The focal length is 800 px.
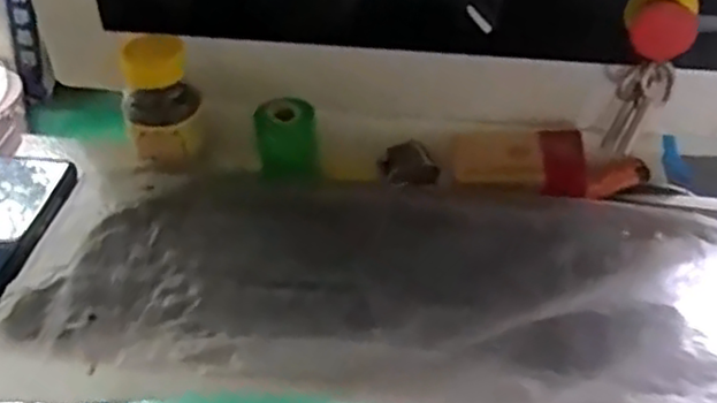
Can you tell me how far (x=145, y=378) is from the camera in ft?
1.49

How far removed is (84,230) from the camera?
520 mm

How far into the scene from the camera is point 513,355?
1.487 feet

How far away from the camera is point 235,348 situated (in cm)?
45.9

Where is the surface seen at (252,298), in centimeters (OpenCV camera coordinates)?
(-6.6, 6.0, 49.3)

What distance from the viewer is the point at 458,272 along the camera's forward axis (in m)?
0.51

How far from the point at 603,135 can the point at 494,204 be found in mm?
100

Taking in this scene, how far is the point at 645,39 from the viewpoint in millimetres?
528

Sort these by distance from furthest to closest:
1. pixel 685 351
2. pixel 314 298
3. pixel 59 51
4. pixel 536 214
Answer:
pixel 59 51
pixel 536 214
pixel 314 298
pixel 685 351

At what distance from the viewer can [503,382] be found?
1.437 ft

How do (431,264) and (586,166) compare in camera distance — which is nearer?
(431,264)

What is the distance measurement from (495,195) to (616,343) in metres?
0.14

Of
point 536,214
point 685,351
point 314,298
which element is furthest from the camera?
point 536,214

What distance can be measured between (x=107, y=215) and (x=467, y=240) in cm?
24.3

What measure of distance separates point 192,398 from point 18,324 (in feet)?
4.44

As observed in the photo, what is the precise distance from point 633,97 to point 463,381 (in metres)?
0.25

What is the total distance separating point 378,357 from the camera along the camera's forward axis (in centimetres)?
45.9

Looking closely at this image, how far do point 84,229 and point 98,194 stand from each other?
0.04 m

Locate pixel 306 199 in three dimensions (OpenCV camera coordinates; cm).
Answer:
(-3.7, -0.1, 56.5)

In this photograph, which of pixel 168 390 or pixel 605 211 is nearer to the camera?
pixel 168 390

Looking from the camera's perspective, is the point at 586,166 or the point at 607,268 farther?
the point at 586,166

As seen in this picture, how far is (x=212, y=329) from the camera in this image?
1.564 ft

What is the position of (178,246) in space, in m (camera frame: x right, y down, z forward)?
(-0.118, 0.030, 0.521)
